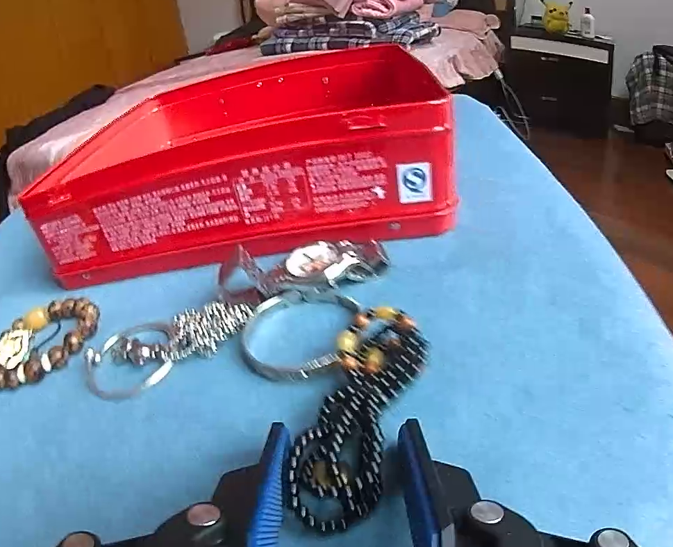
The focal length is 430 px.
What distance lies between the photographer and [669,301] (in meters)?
0.81

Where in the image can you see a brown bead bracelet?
(40, 340)

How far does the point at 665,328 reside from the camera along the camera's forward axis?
0.451 feet

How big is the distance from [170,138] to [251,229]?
26.1 cm

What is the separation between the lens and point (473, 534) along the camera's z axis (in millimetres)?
66

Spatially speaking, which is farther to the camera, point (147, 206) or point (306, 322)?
point (147, 206)

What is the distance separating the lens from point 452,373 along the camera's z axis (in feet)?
0.46

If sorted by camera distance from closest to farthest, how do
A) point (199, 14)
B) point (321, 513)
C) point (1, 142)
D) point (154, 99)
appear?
point (321, 513), point (154, 99), point (1, 142), point (199, 14)

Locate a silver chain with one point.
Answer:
(207,330)

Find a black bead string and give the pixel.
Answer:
(353,441)

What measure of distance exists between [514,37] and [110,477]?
2.08m

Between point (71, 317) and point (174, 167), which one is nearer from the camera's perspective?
point (174, 167)

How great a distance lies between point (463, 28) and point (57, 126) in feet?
6.05

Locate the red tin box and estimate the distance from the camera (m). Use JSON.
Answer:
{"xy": [242, 198], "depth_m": 0.199}

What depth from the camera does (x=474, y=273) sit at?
0.18 metres

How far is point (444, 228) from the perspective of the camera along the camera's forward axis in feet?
0.69

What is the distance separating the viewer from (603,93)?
1.50m

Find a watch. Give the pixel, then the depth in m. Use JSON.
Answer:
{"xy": [325, 264], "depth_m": 0.184}

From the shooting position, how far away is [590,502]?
9.2 cm

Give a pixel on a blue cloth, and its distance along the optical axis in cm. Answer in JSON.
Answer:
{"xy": [519, 372], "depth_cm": 13.5}

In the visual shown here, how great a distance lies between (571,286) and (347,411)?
0.369ft

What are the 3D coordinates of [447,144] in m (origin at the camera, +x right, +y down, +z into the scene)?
(0.050, -0.060, 0.184)

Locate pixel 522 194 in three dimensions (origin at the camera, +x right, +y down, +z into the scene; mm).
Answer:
(110, -50, 235)
